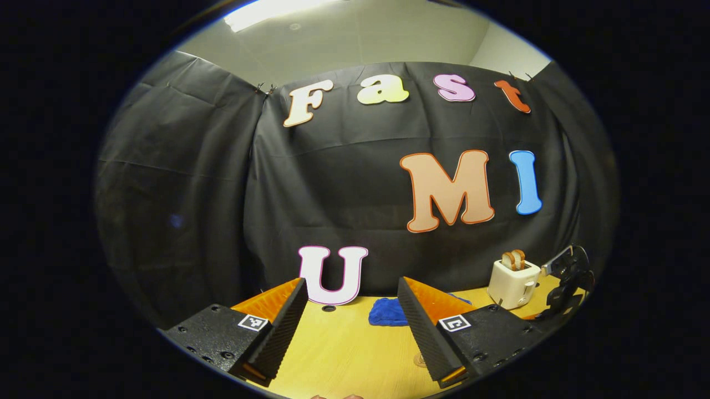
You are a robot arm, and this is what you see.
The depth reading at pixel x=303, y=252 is 26 inches.
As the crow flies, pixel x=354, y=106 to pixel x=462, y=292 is 39 inches.
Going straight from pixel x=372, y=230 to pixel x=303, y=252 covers 12 inches.
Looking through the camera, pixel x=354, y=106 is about 26 inches away.
